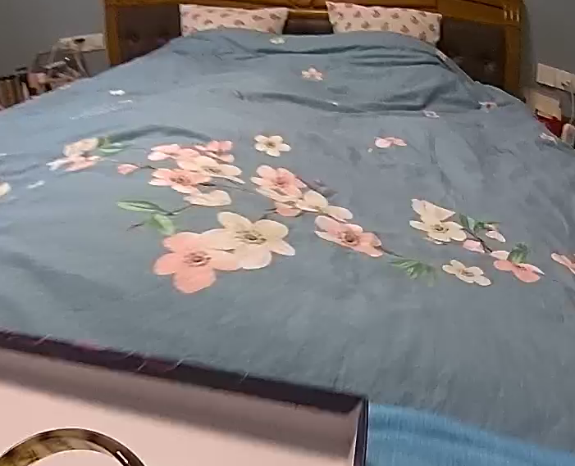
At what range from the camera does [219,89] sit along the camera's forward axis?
46.24 inches

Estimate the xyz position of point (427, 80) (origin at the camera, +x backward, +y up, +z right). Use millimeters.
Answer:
(-1574, 514, 477)

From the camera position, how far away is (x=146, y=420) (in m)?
0.229

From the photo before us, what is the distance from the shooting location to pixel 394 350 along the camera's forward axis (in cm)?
40.0

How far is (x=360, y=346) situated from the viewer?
15.84 inches

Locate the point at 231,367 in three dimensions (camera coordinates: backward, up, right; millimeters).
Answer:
(-390, -107, -44)

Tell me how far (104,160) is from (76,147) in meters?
0.178

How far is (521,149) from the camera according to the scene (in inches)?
43.27

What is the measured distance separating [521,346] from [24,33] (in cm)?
271.5

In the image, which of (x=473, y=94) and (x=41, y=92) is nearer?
(x=473, y=94)

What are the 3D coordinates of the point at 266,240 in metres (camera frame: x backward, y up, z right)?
(-0.526, -0.008, -0.022)

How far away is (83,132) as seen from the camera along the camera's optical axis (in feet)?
3.000

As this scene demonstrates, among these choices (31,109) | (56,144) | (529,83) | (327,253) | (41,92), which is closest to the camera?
(327,253)

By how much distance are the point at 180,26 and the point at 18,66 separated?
1.050 meters

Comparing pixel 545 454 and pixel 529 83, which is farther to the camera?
pixel 529 83

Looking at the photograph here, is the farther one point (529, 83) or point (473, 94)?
point (529, 83)

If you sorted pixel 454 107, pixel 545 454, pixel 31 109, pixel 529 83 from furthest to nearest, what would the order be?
pixel 529 83, pixel 454 107, pixel 31 109, pixel 545 454

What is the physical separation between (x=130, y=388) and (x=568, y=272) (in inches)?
24.01

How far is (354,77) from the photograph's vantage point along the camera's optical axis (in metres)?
1.569

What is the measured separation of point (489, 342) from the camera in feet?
1.432

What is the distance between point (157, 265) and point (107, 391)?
234 mm

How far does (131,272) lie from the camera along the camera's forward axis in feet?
1.493

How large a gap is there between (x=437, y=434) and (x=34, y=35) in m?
2.743
